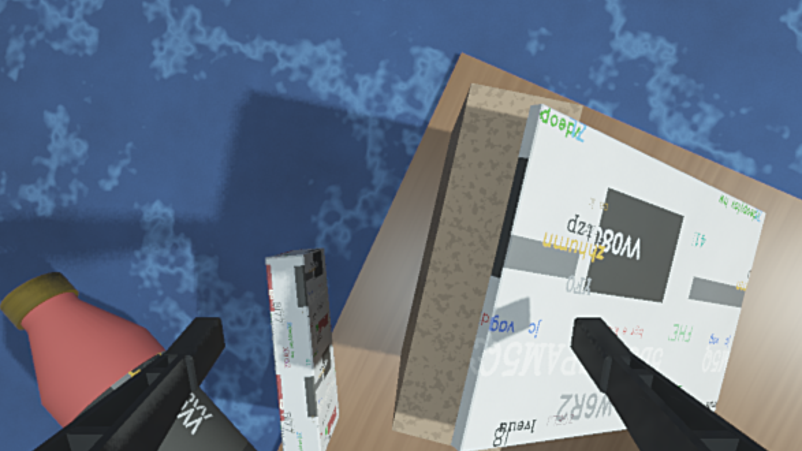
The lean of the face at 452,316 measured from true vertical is 90°.
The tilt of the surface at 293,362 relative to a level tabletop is 0°.
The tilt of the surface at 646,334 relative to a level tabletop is 35°.
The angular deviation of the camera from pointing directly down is 3°.
